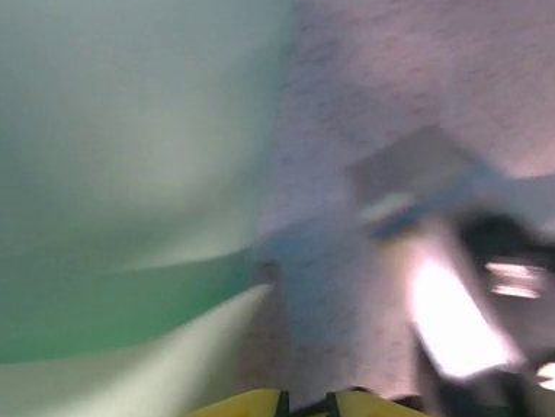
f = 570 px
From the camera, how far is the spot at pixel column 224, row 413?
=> 8.0cm
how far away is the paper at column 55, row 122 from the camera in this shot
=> 10.4cm
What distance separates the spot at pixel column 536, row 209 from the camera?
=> 8.5cm
